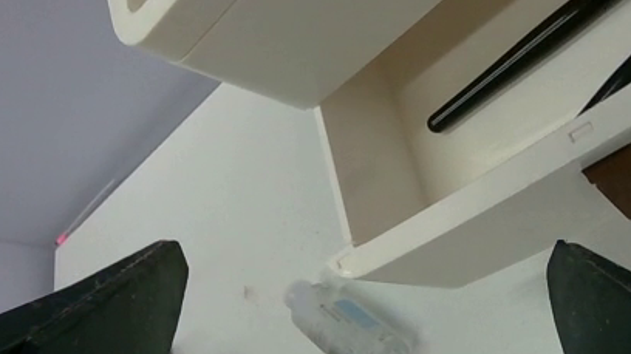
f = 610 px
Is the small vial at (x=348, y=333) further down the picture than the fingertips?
Yes.
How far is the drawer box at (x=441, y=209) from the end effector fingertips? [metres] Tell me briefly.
approx 0.100m
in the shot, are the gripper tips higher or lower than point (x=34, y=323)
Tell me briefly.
The gripper tips are higher in the shot.
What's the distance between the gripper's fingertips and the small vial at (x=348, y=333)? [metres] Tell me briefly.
Estimated at 0.288m.
